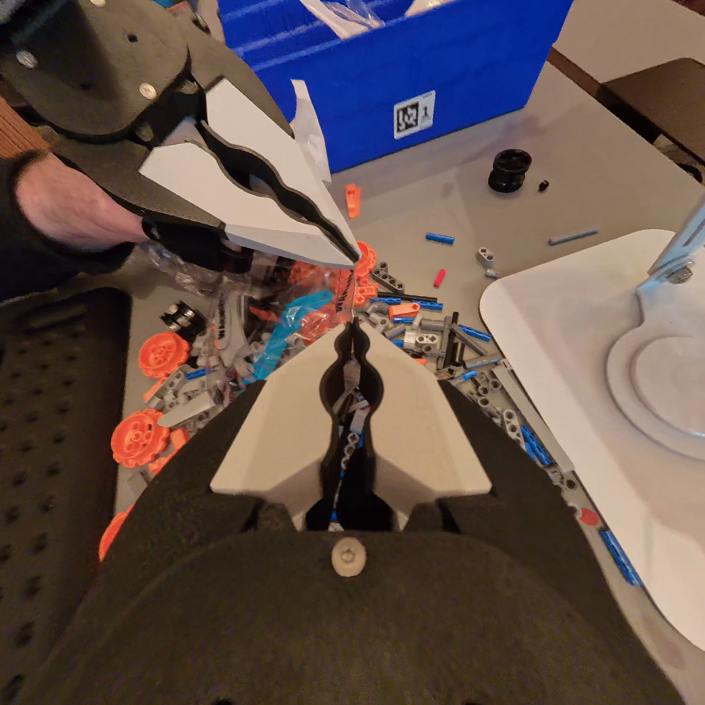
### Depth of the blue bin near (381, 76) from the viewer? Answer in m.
The depth is 0.24 m.

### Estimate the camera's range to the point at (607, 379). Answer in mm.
Approximately 184 mm.

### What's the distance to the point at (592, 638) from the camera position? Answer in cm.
About 4 cm from the camera.

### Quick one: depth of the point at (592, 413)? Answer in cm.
That's 18 cm.

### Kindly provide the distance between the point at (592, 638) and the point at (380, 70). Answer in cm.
approx 33 cm

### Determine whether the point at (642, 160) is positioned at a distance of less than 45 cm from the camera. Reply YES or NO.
YES

